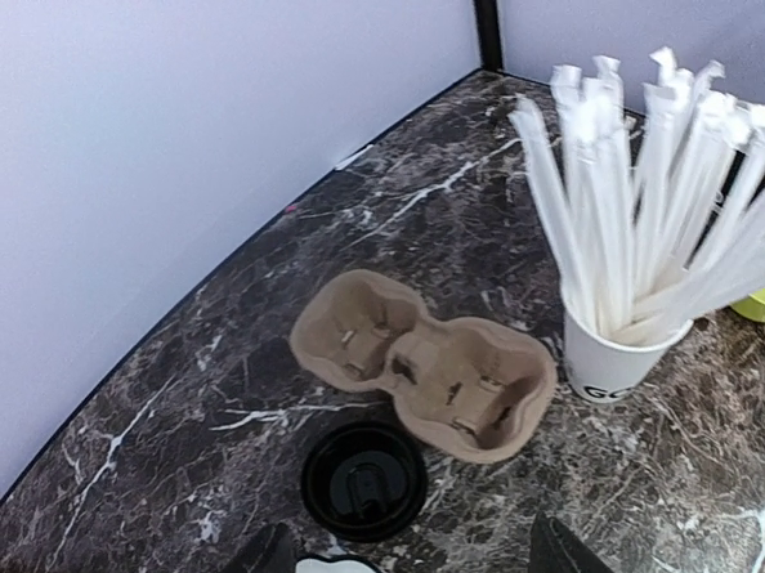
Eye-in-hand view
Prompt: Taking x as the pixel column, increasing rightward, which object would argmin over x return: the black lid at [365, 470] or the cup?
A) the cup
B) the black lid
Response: B)

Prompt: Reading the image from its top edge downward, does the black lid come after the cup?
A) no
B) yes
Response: B)

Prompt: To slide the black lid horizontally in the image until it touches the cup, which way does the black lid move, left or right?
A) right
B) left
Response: A)

